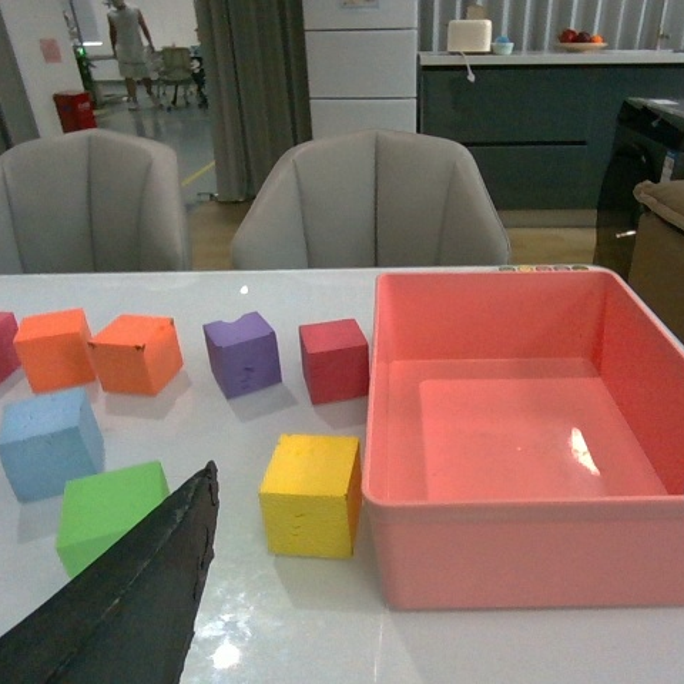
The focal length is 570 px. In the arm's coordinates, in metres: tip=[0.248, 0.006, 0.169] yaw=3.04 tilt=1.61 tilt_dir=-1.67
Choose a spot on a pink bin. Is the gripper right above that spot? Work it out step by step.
Pink bin: pixel (553, 542)
Spot straight below the gripper: below the picture
Gap right in the picture ≈ 0.084 m
Gap up in the picture ≈ 0.161 m
Picture right, in the arm's axes = (cos(yaw), sin(yaw)) = (cos(3.04), sin(3.04)) = (-0.995, 0.101)
Picture up, in the arm's axes = (-sin(yaw), cos(yaw)) = (-0.101, -0.995)
Move = gap right * picture right + gap up * picture up = 0.084 * (-0.995, 0.101) + 0.161 * (-0.101, -0.995) = (-0.100, -0.152) m
Target = tip + move = (0.248, 0.006) + (-0.100, -0.152) = (0.148, -0.146) m
Distance to move = sqrt((-0.100)^2 + (-0.152)^2) = 0.182 m
Lined up (within 0.02 m)? 0.182 >= 0.02, so no
